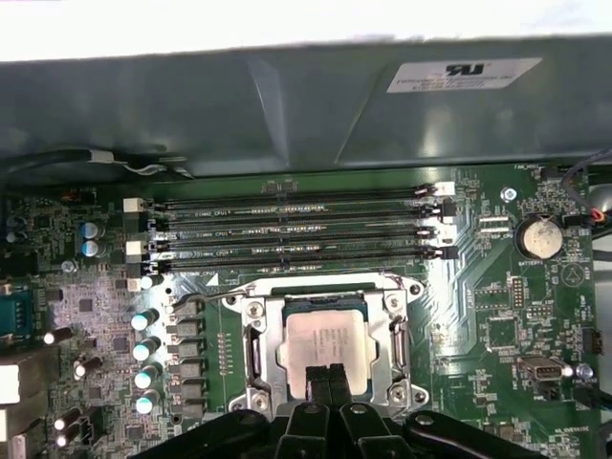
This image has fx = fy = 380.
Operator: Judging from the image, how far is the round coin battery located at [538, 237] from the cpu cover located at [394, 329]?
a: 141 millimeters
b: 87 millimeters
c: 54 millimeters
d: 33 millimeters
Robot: b
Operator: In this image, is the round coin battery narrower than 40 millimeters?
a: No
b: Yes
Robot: b
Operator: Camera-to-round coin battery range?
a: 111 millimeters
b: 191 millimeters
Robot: b
